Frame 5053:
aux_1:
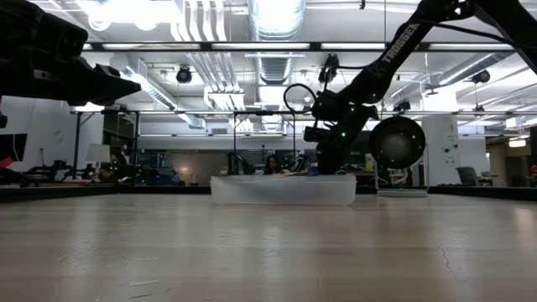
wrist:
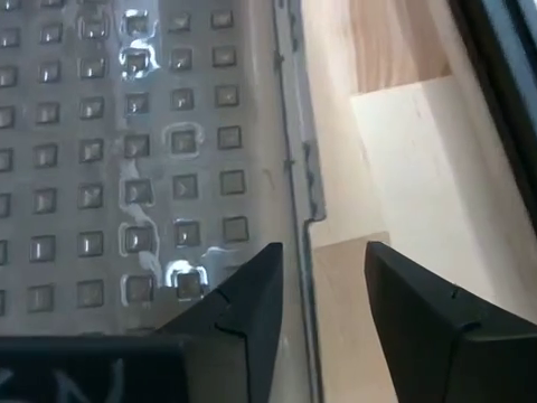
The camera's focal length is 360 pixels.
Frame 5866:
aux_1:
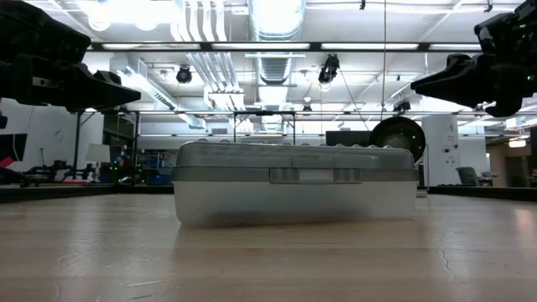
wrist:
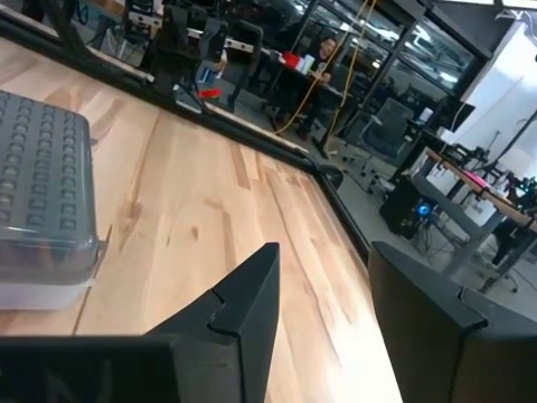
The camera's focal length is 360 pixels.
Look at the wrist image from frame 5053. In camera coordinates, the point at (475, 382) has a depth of 0.052 m.
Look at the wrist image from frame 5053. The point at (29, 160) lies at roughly 0.142 m from the camera.
